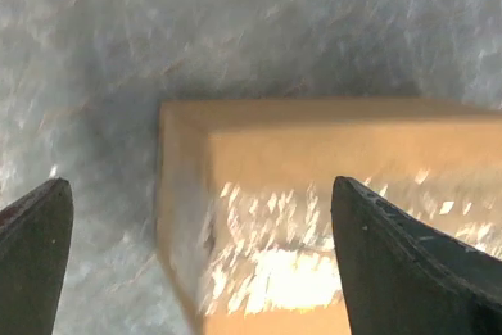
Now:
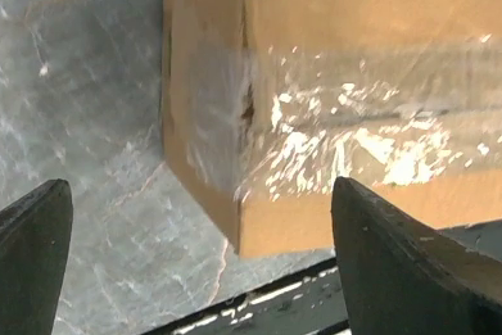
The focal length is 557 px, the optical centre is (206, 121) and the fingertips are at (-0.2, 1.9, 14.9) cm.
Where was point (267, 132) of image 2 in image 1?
[226, 257]
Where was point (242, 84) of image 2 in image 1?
[205, 216]
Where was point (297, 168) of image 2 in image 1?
[250, 289]
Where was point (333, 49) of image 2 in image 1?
[286, 185]
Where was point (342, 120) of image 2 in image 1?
[293, 245]
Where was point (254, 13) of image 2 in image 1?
[217, 158]
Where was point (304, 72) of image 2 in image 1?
[261, 205]
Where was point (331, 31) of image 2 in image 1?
[285, 170]
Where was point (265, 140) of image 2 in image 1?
[224, 264]
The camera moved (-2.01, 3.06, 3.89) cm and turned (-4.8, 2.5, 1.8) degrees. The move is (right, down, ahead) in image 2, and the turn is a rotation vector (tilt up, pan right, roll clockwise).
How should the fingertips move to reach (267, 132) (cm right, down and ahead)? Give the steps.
In image 1: (226, 257)
Lens distortion: small
Without the rotation = (226, 257) rotated by (4.8, -2.5, -1.8) degrees = (205, 208)
Shift in y = 208 - 132 = 76 px
Pixels from centre = 208 - 121 = 87 px
Depth = (focal length * move down - pixels from centre * move ahead) / shift = (557 * 3.06 - 87 * 3.89) / 76 = (1704.42 - 338.43) / 76 = 1365.99 / 76 = 18.0 cm
Right of the camera = (x - centre x) * depth / focal length = (267 - 206) * 18.0 / 557 = 2.0 cm
Down from the camera = (y - centre y) * depth / focal length = (132 - 121) * 18.0 / 557 = 0.4 cm
Offset = (right, down, depth) - fingertips = (2.0, 0.4, 18.0) - (-0.2, 1.9, 14.9) = (2.2, -1.5, 3.1) cm
Between the fingers? no
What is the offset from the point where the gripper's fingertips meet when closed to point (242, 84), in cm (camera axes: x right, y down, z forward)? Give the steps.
In image 1: (205, 216)
Lens distortion: small
Without the rotation = (205, 216) rotated by (4.8, -2.5, -1.8) degrees = (183, 169)
Shift in y = 169 - 84 = 85 px
Pixels from centre = 169 - 121 = 48 px
Depth = (focal length * move down - pixels from centre * move ahead) / shift = (557 * 3.06 - 48 * 3.89) / 85 = (1704.42 - 186.72) / 85 = 1517.7 / 85 = 17.9 cm
Right of the camera = (x - centre x) * depth / focal length = (242 - 206) * 17.9 / 557 = 1.2 cm
Down from the camera = (y - centre y) * depth / focal length = (84 - 121) * 17.9 / 557 = -1.2 cm
Offset = (right, down, depth) - fingertips = (1.2, -1.2, 17.9) - (-0.2, 1.9, 14.9) = (1.4, -3.1, 3.0) cm
Between the fingers? no
